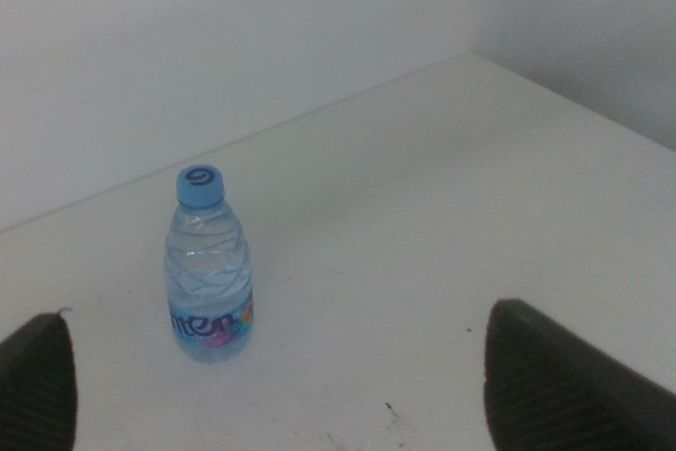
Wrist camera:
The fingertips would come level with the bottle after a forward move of 31.0 centimeters.
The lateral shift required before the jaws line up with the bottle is 3.9 centimeters to the left.
